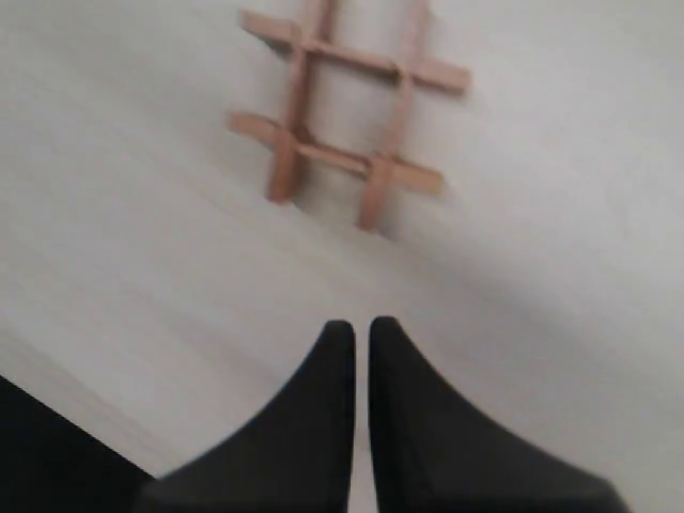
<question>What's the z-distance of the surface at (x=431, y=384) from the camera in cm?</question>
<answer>8.6cm</answer>
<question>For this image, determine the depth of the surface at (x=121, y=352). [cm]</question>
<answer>24.1cm</answer>
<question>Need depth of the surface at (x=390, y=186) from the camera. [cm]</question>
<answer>20.4cm</answer>
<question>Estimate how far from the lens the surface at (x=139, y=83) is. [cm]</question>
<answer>21.2cm</answer>
